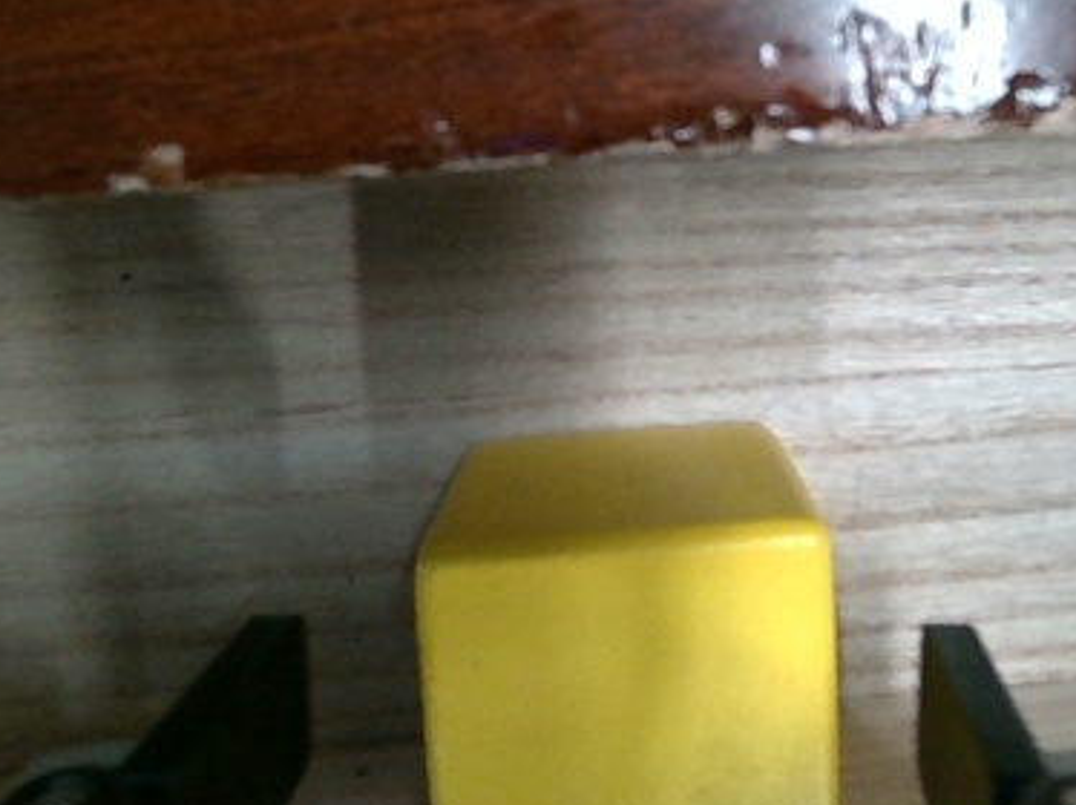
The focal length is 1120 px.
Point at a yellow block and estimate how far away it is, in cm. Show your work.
Pixel: (622, 590)
Opposite edges: (424, 690), (835, 661)
Span in pixels = √((835 - 424)² + (690 - 661)²) = 412 px
Actual span ≈ 4.8 cm
Distance from the camera = focal length · actual span / span in pixels = 1120 · 4.8 / 412 = 13.0 cm
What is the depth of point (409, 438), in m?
0.17
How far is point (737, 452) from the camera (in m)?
0.16
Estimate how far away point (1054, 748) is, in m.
0.17
